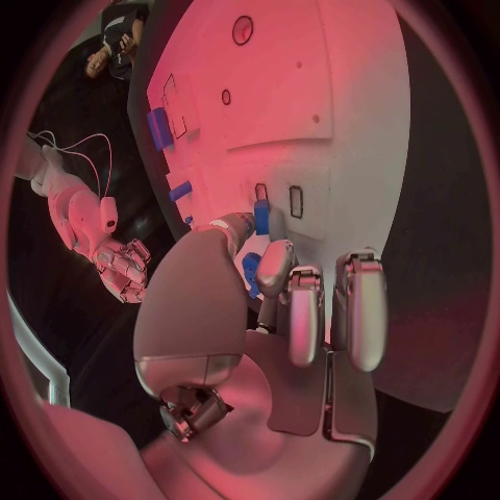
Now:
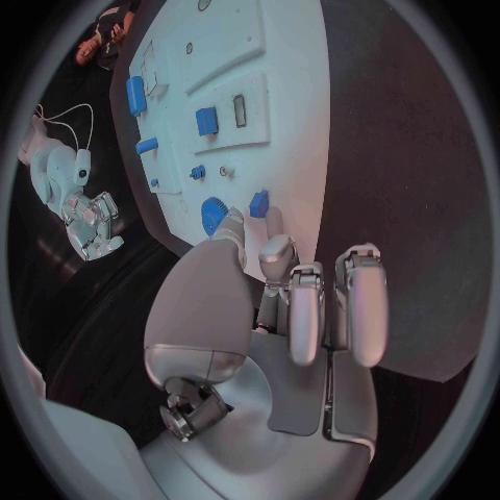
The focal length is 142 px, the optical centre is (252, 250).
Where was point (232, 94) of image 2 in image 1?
[288, 181]
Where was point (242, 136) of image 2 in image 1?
[296, 226]
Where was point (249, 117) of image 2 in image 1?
[306, 212]
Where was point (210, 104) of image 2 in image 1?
[259, 180]
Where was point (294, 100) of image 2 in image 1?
[358, 211]
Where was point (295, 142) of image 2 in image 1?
[349, 247]
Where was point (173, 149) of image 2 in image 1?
[210, 196]
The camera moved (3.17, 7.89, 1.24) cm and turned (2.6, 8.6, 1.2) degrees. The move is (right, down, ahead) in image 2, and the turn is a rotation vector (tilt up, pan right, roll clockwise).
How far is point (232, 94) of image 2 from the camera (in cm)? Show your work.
In image 1: (288, 181)
Lens distortion: too large to triangulate
Depth by eye ≈ 10.6 cm
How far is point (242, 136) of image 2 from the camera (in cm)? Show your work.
In image 1: (296, 226)
Lens distortion: too large to triangulate
Depth by eye ≈ 12.6 cm
